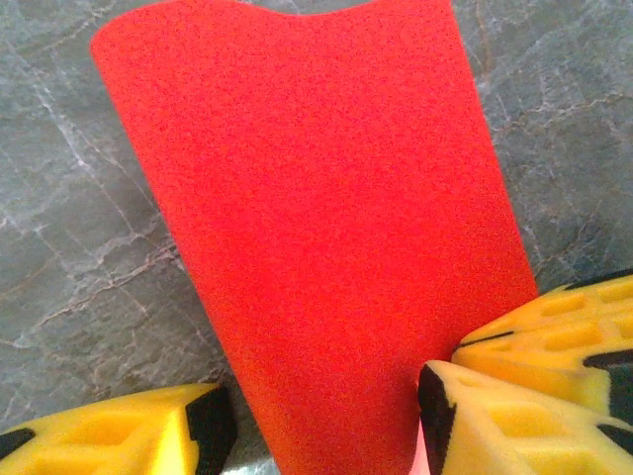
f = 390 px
Estimate how far from the lens pixel (208, 32) is. [cm] 8.0
Estimate how far from the lens pixel (610, 104) is. [cm] 11.7
Estimate how far from the lens pixel (342, 73) is. [cm] 9.1
